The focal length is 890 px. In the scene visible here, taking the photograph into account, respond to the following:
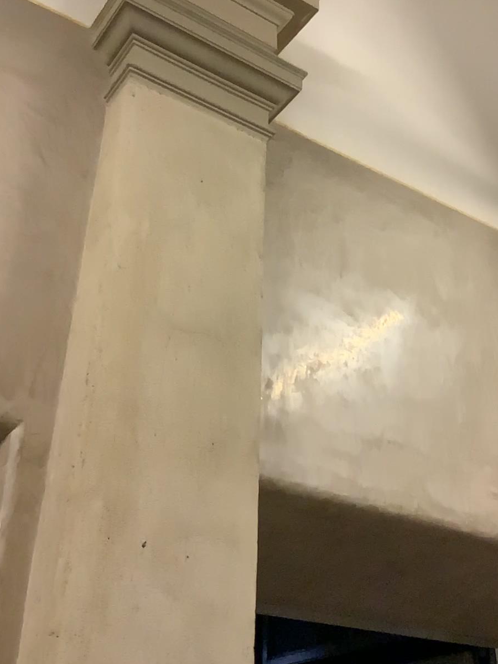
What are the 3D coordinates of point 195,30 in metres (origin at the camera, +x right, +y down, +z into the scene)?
(-0.19, -1.05, 3.01)

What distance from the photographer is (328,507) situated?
286cm

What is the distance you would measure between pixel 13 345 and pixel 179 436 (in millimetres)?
514

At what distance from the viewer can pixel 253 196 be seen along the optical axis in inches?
117

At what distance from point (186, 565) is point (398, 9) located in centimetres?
325

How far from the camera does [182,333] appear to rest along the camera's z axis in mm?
2538

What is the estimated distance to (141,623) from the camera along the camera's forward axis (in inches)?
83.9

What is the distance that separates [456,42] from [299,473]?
2.86 m

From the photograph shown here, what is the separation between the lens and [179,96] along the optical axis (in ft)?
9.61

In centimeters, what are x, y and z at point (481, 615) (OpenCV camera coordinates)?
(94, 114, 363)

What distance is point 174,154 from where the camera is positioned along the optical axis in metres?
2.80

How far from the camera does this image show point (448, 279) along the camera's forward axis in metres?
3.68

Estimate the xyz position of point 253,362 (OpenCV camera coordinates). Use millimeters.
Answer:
(14, 89, 2670)

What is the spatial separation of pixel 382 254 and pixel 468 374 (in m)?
0.59

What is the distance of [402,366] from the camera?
3298 millimetres

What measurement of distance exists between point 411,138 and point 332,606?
2035 mm

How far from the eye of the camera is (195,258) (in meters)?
2.69
